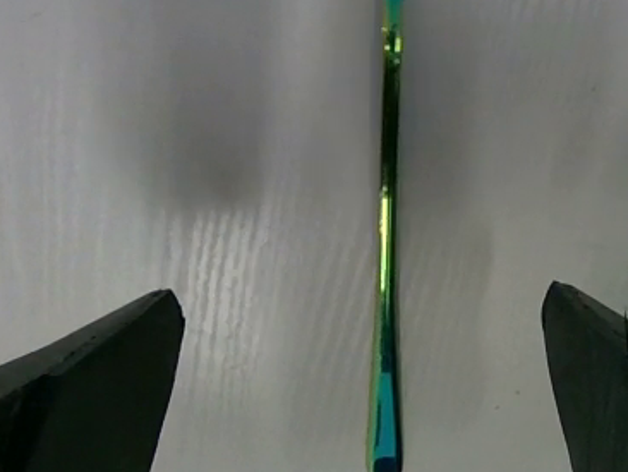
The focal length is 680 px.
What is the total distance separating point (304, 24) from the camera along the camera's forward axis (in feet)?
0.510

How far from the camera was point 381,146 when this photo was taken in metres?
0.167

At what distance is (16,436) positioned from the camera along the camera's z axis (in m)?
0.090

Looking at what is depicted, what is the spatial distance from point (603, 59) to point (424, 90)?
4.3 centimetres

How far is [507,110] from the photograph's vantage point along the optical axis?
16.1 cm

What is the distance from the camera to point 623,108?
159 millimetres

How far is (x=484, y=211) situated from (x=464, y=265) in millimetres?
16

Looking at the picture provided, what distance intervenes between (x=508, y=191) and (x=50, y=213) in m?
0.117

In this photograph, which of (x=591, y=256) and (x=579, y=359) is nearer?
(x=579, y=359)

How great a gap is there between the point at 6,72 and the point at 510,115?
0.120 metres

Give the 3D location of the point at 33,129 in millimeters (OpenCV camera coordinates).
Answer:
(-67, -26, 170)

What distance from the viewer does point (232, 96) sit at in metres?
0.164

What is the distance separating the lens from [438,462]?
21.0 cm

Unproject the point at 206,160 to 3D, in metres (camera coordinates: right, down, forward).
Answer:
(-0.026, -0.019, 0.171)

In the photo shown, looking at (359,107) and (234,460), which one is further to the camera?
(234,460)

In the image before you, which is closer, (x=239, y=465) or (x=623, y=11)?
(x=623, y=11)

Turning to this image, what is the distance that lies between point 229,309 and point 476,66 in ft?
0.303

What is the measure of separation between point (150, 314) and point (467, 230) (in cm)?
8.4

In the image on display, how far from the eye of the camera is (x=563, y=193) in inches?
6.68

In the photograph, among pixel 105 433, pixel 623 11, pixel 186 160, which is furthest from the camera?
pixel 186 160

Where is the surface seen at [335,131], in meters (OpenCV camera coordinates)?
(0.005, -0.026, 0.166)

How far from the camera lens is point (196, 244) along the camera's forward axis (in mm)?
182

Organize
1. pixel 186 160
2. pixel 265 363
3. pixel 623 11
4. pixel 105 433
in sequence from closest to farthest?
1. pixel 105 433
2. pixel 623 11
3. pixel 186 160
4. pixel 265 363
